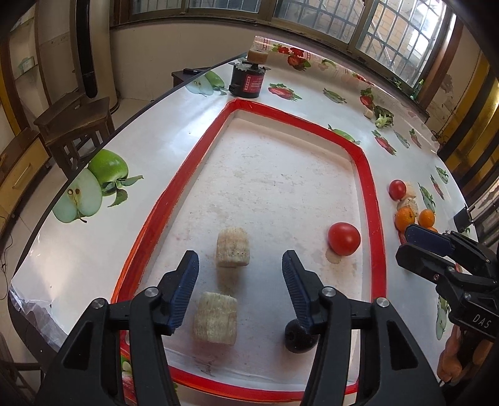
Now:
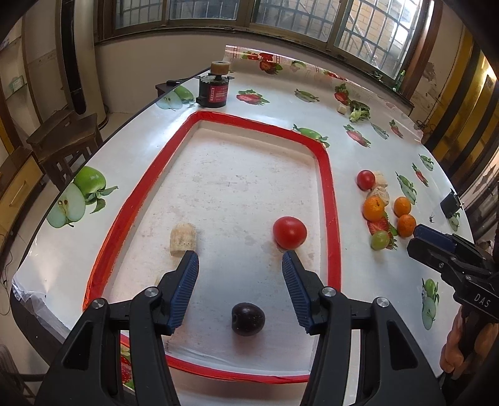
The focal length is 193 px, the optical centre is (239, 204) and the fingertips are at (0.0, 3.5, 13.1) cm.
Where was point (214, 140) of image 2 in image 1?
[252, 133]
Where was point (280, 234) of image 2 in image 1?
[337, 241]
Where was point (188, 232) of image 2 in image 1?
[242, 239]
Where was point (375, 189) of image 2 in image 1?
[406, 200]
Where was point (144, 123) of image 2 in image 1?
[173, 106]
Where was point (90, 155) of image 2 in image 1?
[100, 140]
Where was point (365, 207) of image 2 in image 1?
[398, 217]
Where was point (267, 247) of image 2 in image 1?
[316, 256]
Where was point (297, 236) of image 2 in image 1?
[353, 244]
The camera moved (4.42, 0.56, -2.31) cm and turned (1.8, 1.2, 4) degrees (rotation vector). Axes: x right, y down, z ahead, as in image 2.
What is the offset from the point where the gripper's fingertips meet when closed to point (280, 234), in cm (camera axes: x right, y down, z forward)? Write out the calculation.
In image 1: (337, 241)
Lens distortion: too large to triangulate
Estimated depth ≈ 17.6 cm
Right of the camera = (x - centre x) * depth / focal length = (280 - 239) * 17.6 / 193 = 3.7 cm
Down from the camera = (y - centre y) * depth / focal length = (234 - 204) * 17.6 / 193 = 2.7 cm
From the fingertips = (right, down, depth) - fingertips = (3.7, 2.7, 17.6) - (0.0, 3.5, 13.1) = (3.7, -0.8, 4.5) cm
Between the fingers? no
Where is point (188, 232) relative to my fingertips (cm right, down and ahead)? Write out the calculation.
In image 1: (242, 239)
Lens distortion: small
With the camera's turn undone = (242, 239) rotated by (-1.8, -1.2, -4) degrees = (241, 245)
Shift in x = 241 - 188 = 53 px
Pixels from centre = 241 - 239 = 2 px
Depth = (focal length * move right - pixels from centre * move ahead) / shift = (193 * 4.42 - 2 * (-2.31)) / 53 = (853.06 - (-4.62)) / 53 = 857.68 / 53 = 16.2 cm
Right of the camera = (x - centre x) * depth / focal length = (188 - 239) * 16.2 / 193 = -4.3 cm
Down from the camera = (y - centre y) * depth / focal length = (232 - 204) * 16.2 / 193 = 2.4 cm
From the fingertips = (right, down, depth) - fingertips = (-4.3, 2.4, 16.2) - (0.0, 3.5, 13.1) = (-4.3, -1.1, 3.1) cm
Between the fingers? no
